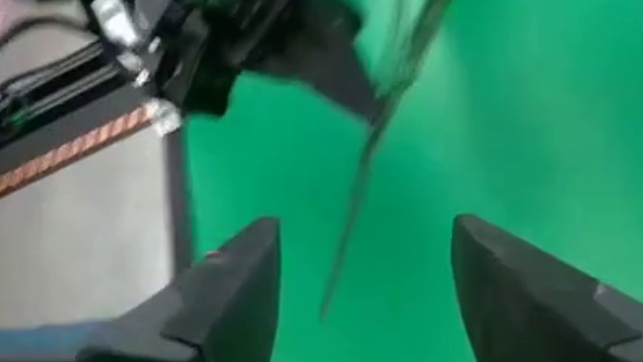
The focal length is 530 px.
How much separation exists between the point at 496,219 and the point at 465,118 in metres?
0.095

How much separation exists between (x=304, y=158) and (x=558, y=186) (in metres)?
0.213

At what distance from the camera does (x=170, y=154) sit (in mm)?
555

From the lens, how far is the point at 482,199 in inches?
15.48

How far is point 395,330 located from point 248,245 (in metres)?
0.304

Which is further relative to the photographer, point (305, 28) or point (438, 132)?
point (438, 132)

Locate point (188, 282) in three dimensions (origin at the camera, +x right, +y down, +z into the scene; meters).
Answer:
(-0.019, 0.014, 0.075)

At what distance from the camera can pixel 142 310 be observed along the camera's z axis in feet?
0.223

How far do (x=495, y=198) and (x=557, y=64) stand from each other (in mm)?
129

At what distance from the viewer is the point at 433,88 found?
1.515 feet

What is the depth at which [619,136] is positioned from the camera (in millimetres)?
375

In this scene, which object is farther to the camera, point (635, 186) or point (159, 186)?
point (159, 186)

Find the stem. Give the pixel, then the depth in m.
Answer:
(368,162), 0.441 m

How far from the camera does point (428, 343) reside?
14.12 inches

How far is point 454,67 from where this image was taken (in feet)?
1.516

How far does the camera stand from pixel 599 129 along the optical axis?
15.07 inches

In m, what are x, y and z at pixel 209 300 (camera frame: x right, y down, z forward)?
(-0.014, 0.015, 0.069)

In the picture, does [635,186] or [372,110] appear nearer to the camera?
[372,110]
